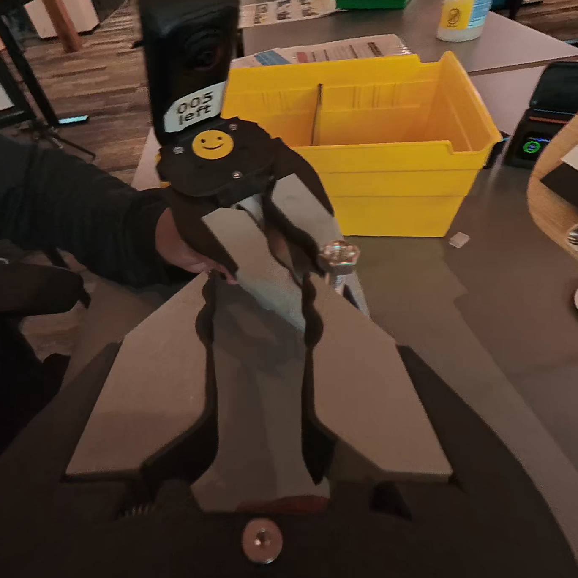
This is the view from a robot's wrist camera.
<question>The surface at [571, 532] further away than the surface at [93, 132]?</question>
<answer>No</answer>
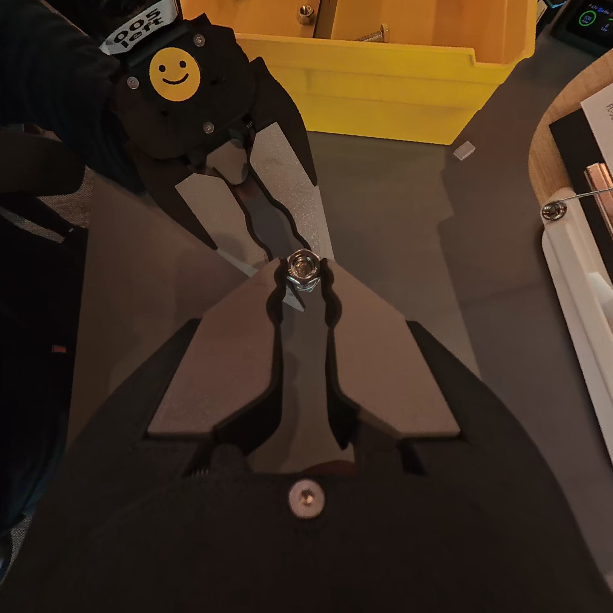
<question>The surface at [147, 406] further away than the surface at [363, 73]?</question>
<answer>No</answer>
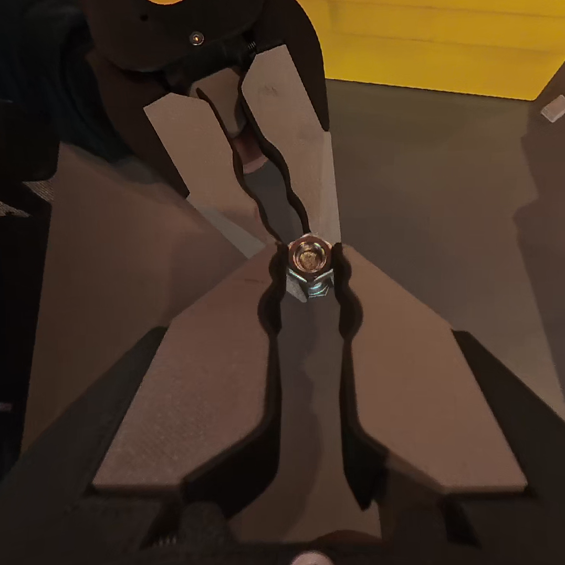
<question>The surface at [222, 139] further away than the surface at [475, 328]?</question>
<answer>No</answer>
